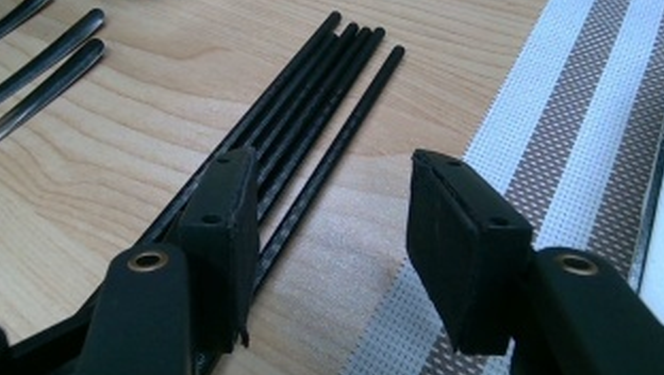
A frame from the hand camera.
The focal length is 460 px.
Q: Find the depth of the chopsticks at pixel <299, 135>.
[1] 9 centimetres
[2] 14 centimetres
A: 2
Q: Compare point <403, 218> with point <220, 292>: which one is closer to the camera?
[1] point <403, 218>
[2] point <220, 292>
A: 2
Q: How far into the scene is point <303, 222>, counting from the camera?
[1] 3 centimetres
[2] 25 centimetres
[3] 13 centimetres
[4] 7 centimetres
A: 3
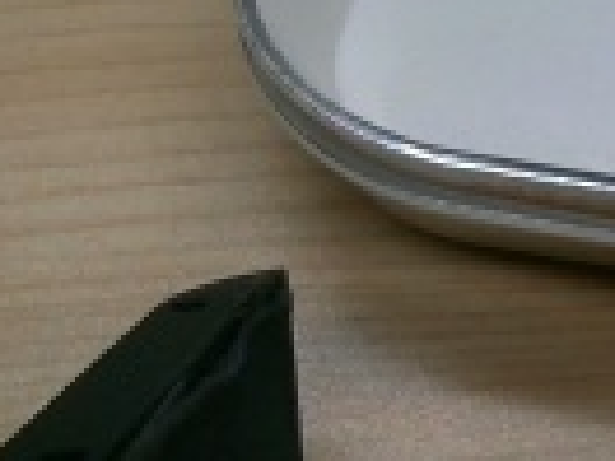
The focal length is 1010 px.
Q: Find the depth of point <118, 421>.
[1] 7 centimetres
[2] 14 centimetres
A: 1
Q: Compare point <463, 179> with point <314, 39>: which one is closer to the camera?
[1] point <463, 179>
[2] point <314, 39>
A: 1
Q: How far into the scene is point <137, 416>, counting from the camera?
[1] 2 centimetres
[2] 4 centimetres
[3] 12 centimetres
[4] 7 centimetres
A: 4
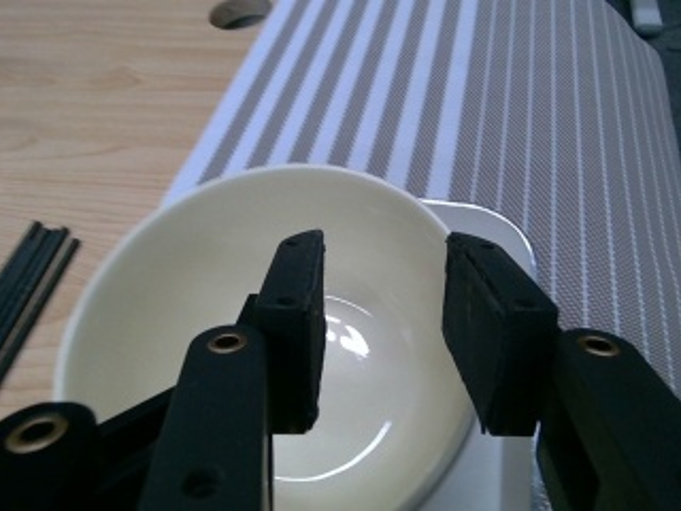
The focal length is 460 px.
Q: Find the depth of point <399, 233>.
[1] 16 centimetres
[2] 33 centimetres
A: 1
Q: Compare point <341, 454> with point <158, 73>: which one is closer to the camera?
[1] point <341, 454>
[2] point <158, 73>
A: 1
Q: How far into the scene is point <330, 482>, counting from the camera?
[1] 16 centimetres
[2] 33 centimetres
A: 1
